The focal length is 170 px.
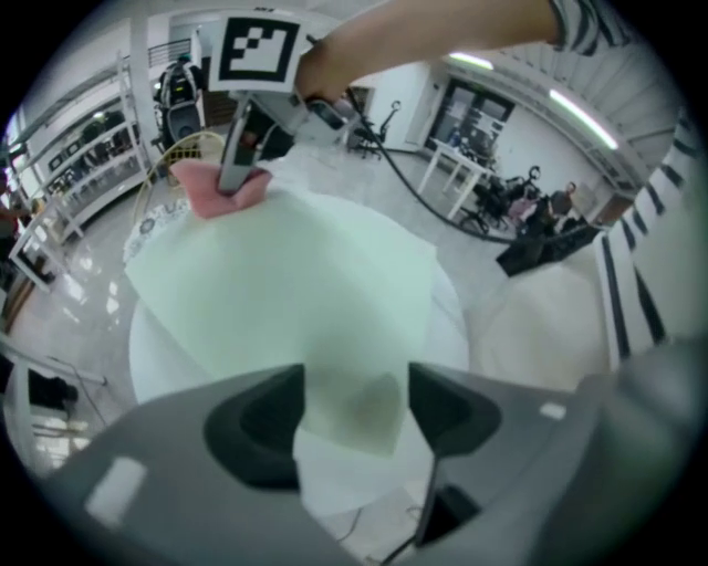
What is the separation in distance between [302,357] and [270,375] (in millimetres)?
37

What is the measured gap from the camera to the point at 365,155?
2.536m

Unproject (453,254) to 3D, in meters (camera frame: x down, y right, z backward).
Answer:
(-0.306, 0.995, -1.563)

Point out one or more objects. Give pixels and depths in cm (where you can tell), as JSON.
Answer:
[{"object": "cloth", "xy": [208, 189]}, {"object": "pale green sheet", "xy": [289, 293], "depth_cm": 11.5}]

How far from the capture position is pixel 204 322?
100mm

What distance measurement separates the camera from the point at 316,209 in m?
0.206

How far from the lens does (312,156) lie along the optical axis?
85.46 inches

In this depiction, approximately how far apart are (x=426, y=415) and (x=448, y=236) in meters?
2.047

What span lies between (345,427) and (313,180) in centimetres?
215.4

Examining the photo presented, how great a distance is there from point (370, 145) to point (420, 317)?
3.580m

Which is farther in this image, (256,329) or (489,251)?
(489,251)

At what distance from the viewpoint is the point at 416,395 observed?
7.5 cm

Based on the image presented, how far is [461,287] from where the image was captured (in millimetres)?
1345

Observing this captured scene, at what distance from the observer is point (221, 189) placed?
0.472ft

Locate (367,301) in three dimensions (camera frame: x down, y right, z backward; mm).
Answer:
(12, 9, -121)

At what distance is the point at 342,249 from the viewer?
0.137m

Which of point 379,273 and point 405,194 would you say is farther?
point 405,194

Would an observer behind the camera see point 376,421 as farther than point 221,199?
No
